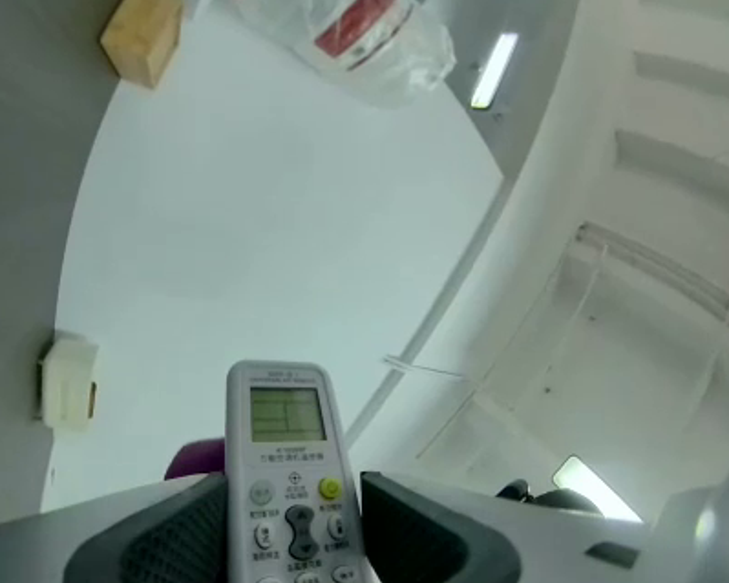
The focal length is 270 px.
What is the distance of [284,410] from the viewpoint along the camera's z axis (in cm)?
9.2

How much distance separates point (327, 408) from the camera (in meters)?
0.100

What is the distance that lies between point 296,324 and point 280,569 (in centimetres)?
86.3

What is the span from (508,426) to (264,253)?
207.3 centimetres

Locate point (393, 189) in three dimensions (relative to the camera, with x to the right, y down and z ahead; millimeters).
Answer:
(103, -336, 926)

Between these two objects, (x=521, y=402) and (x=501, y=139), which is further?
(x=521, y=402)

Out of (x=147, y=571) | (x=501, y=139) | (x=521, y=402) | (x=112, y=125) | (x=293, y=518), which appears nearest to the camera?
(x=147, y=571)

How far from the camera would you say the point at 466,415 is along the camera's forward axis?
2062 mm

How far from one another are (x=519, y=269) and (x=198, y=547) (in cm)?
199.5

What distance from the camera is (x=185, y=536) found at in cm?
4.1

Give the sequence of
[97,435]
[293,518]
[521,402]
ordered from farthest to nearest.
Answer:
[521,402]
[97,435]
[293,518]

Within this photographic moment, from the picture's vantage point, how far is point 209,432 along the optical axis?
2.718 ft

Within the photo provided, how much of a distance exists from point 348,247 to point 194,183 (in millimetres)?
494

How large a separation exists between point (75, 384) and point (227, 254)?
0.498 m

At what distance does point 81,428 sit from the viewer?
37.3 cm

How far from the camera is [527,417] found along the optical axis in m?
1.818

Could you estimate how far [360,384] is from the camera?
4.138 ft

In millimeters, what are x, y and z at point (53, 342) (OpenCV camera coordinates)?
(-776, 96, 408)

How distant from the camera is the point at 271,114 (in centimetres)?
60.6

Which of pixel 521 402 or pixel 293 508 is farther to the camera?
pixel 521 402

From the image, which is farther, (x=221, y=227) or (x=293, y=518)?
(x=221, y=227)

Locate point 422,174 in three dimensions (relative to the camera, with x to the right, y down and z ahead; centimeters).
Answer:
(21.3, -40.8, 98.1)

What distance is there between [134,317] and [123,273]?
12.5 cm
